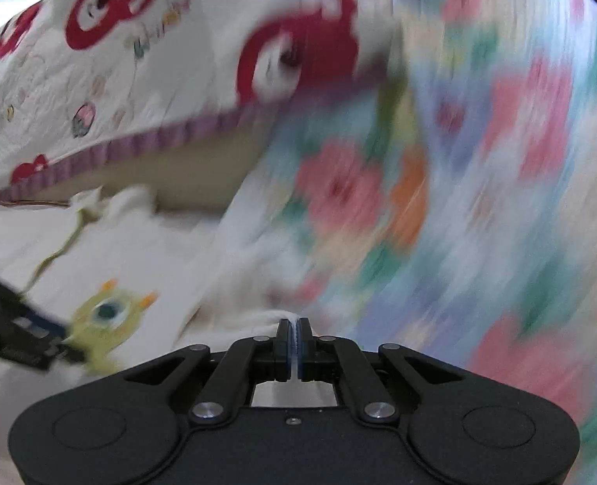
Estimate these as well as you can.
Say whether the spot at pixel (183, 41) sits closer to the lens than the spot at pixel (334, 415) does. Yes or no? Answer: no
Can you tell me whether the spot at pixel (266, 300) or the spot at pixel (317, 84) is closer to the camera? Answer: The spot at pixel (266, 300) is closer.
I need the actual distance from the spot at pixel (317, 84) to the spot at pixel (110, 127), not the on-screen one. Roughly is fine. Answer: About 40 centimeters, straight-line.
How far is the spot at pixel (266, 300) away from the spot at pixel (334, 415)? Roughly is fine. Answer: About 31 centimeters, straight-line.
